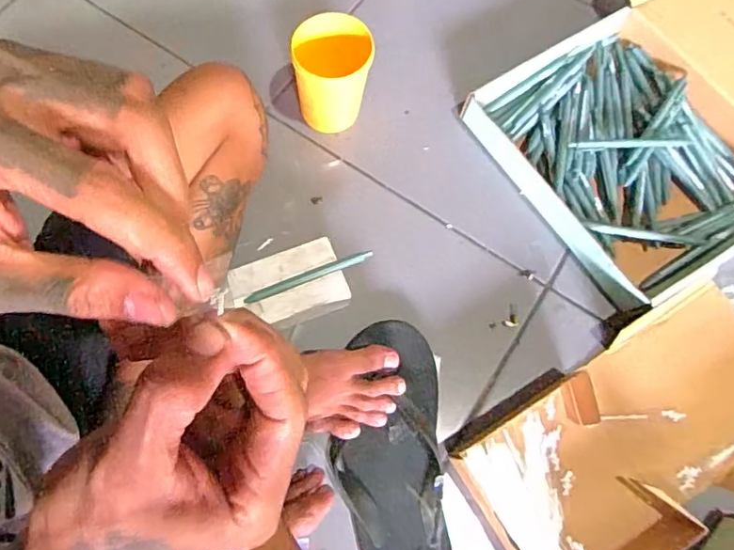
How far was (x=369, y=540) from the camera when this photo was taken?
0.54 meters

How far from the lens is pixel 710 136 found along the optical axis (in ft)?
2.19

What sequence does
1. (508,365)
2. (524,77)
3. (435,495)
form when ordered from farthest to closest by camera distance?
1. (524,77)
2. (508,365)
3. (435,495)

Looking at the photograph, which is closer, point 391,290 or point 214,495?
point 214,495

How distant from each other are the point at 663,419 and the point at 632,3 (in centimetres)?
49.9

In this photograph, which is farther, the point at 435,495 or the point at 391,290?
the point at 391,290

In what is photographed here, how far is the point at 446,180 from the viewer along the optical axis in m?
0.66

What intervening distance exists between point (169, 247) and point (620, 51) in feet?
2.36

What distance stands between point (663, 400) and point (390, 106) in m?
0.45

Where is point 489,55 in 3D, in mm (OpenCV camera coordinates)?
(154, -283, 686)

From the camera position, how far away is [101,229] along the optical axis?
0.529ft

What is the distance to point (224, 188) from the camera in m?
0.53

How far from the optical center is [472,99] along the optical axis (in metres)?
0.65

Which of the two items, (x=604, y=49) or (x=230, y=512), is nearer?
(x=230, y=512)

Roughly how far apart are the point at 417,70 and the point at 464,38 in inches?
3.02

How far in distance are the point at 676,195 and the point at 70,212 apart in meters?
0.67

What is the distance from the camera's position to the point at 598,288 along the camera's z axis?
24.80 inches

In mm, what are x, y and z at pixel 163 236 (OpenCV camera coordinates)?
(-66, -13, 167)

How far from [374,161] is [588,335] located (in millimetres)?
310

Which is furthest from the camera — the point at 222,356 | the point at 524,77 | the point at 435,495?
the point at 524,77

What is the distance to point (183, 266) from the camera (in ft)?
0.57

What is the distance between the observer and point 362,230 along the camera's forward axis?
63.8 cm

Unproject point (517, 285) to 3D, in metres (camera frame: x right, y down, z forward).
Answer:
(0.165, 0.008, 0.630)
